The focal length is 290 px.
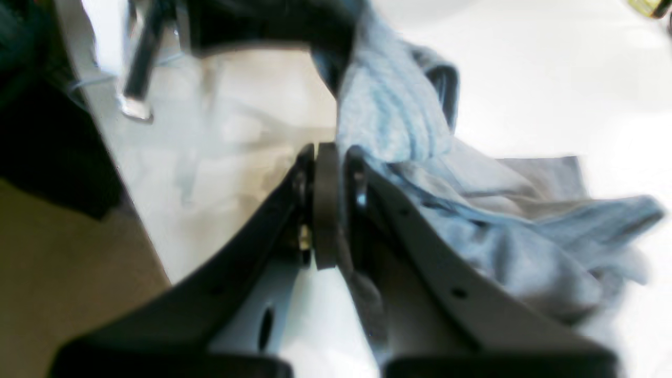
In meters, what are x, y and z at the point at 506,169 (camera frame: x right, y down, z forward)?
(0.164, -0.019, 0.277)

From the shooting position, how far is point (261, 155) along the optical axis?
1.054 feet

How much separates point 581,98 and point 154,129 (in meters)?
0.496

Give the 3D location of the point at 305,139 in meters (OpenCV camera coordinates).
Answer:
(-0.035, -0.056, 0.324)

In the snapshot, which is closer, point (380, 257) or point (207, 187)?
point (380, 257)

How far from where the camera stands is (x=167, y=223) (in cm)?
30.3

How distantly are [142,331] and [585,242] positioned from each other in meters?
0.320

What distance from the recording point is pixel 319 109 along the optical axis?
0.334 meters

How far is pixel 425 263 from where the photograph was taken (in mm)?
64

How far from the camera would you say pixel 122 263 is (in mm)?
1012

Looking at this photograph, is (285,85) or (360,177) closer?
(360,177)

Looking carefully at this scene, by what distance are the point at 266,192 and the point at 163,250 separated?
0.120 metres

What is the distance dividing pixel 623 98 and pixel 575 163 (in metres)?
0.109

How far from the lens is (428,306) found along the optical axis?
0.058 m

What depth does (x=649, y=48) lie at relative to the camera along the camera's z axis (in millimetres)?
342

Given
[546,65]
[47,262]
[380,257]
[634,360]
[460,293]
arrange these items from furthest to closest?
[47,262] > [546,65] > [634,360] > [380,257] > [460,293]

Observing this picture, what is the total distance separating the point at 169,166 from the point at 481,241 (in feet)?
1.072

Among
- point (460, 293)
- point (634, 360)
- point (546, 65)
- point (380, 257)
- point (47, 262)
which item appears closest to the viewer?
point (460, 293)

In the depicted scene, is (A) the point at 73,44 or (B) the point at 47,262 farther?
(B) the point at 47,262

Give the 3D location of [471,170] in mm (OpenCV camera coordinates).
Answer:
(129, -18, 274)

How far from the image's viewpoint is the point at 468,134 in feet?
1.043

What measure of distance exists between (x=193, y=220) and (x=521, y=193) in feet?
1.058

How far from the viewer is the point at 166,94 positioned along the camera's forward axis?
34.9cm
